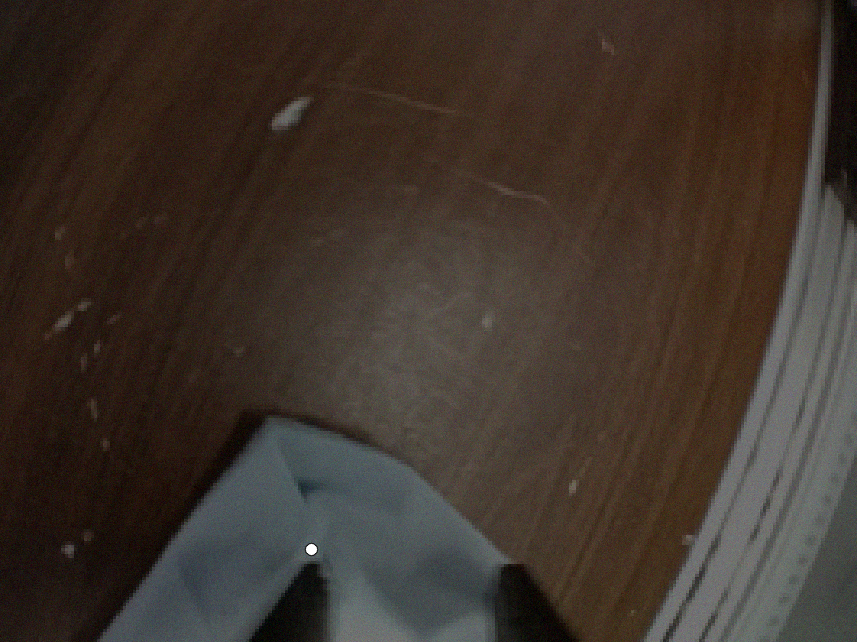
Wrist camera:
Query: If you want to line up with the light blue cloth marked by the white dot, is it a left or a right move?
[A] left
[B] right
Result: A
